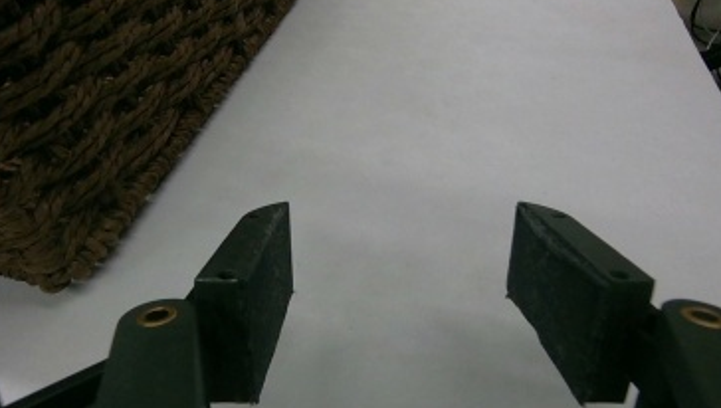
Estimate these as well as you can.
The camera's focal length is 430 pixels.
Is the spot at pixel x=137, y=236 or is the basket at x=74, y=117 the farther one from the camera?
the spot at pixel x=137, y=236
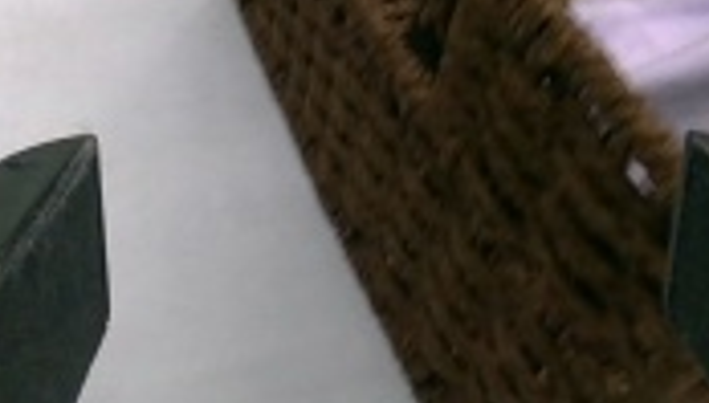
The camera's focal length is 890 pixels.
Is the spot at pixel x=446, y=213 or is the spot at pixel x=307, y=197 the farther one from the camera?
the spot at pixel x=307, y=197
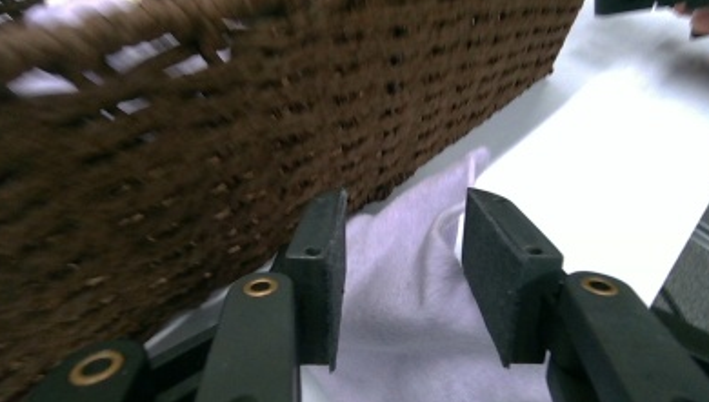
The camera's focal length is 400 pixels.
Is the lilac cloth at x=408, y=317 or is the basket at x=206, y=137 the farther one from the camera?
the lilac cloth
